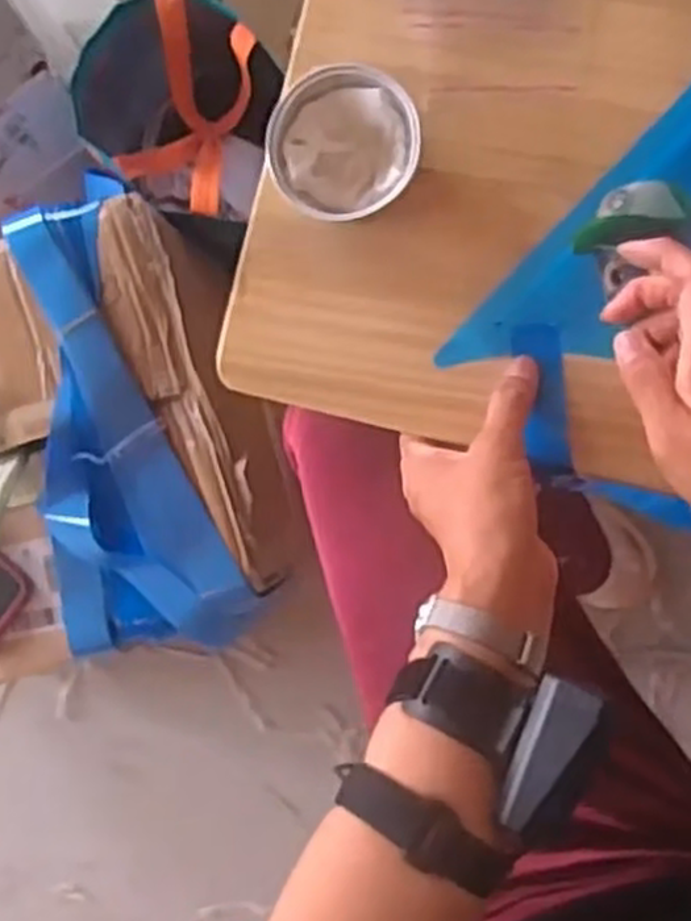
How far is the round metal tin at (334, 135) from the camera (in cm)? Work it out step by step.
Edges: (343, 65), (343, 224)
Actual size ~ 8.8 cm
Apparent size = 224 - 65 = 159 px
Focal length ~ 970 px
Distance from the camera = focal length * actual size / apparent size = 970 * 8.8 / 159 = 53.7 cm
